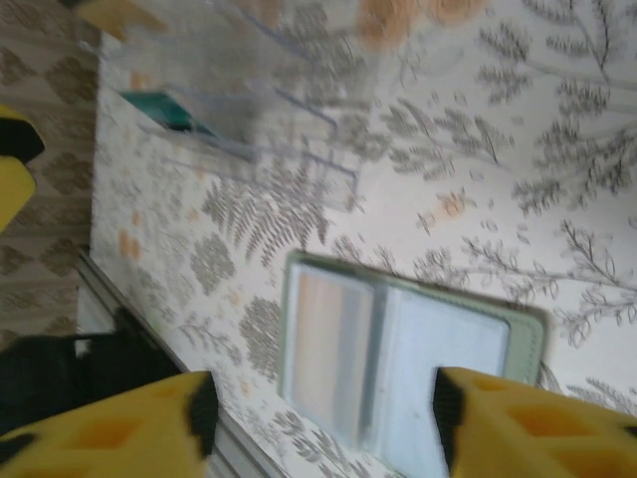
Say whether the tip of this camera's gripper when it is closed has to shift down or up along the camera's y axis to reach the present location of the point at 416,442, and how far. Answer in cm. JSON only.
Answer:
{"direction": "down", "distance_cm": 6.8}

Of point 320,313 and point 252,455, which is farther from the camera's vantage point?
point 252,455

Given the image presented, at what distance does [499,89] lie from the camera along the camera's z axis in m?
0.165

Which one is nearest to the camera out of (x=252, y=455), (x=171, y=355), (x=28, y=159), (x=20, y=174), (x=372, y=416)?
(x=20, y=174)

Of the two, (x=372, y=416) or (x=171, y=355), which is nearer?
(x=372, y=416)

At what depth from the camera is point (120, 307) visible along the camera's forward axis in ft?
1.662

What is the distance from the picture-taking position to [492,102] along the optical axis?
16.8 centimetres

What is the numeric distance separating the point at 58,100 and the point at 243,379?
0.531m

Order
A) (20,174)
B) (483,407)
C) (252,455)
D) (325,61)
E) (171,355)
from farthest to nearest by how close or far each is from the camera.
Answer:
1. (171,355)
2. (252,455)
3. (325,61)
4. (20,174)
5. (483,407)

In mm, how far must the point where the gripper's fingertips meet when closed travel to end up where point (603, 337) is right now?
114

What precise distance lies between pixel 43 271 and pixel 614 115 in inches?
29.48

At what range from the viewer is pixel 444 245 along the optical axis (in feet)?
0.611

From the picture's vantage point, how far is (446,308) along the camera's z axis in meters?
0.183

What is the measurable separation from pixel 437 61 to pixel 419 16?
0.027 m

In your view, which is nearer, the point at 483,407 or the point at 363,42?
the point at 483,407

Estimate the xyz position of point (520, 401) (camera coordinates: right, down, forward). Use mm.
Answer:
(37, 31, 72)

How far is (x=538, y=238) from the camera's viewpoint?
0.514ft

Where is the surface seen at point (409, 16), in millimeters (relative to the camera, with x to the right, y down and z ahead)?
(45, -112, 195)

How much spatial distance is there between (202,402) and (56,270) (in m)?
0.694

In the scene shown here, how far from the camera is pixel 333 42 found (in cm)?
23.2

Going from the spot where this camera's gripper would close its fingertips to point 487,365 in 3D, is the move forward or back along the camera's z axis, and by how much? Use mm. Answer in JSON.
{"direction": "forward", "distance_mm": 75}

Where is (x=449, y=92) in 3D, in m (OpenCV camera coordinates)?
(0.060, -0.069, 0.182)

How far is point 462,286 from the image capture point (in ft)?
0.593

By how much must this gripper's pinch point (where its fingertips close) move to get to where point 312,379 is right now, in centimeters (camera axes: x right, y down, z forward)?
(-0.7, 5.3, 14.9)

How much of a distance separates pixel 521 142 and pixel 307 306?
14.7cm

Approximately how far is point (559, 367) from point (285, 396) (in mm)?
169

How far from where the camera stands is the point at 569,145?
14.8 centimetres
